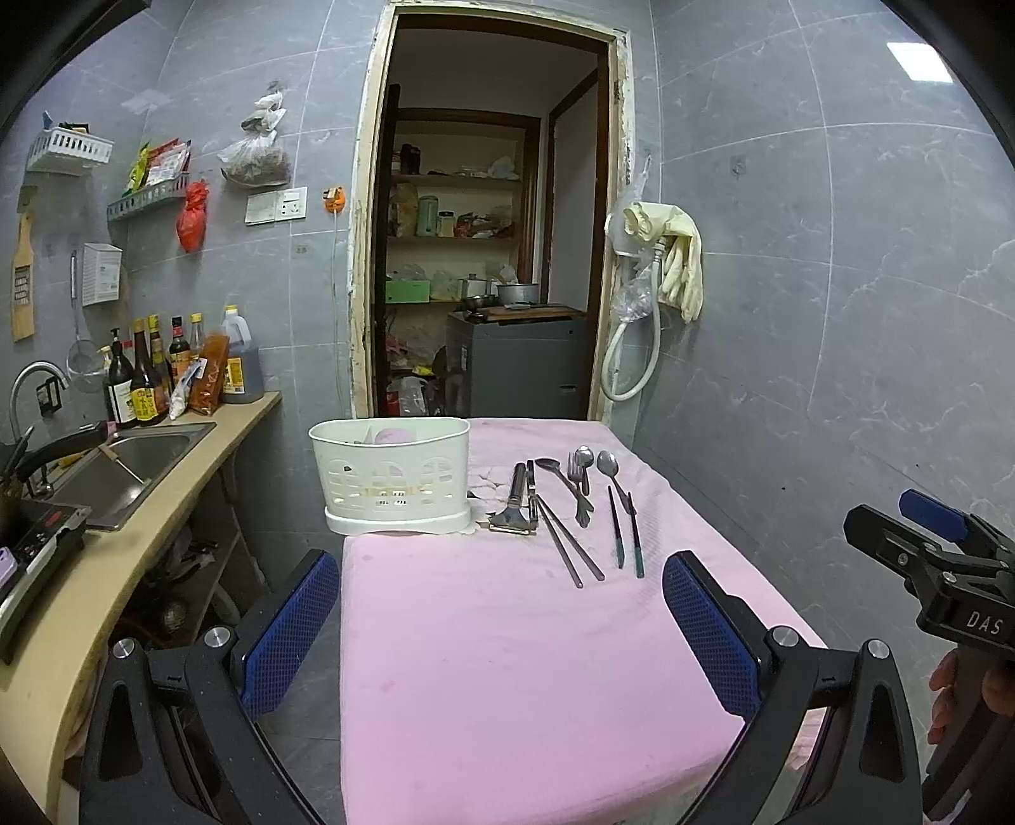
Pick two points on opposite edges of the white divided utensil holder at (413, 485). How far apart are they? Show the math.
True span: about 13.6 cm
Edge pixels: (389, 418), (390, 530)
Span in the image = sqrt((390 - 389)^2 + (530 - 418)^2) = 112 px
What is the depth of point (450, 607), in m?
0.352
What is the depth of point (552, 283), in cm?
195.1
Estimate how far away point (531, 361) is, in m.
1.444
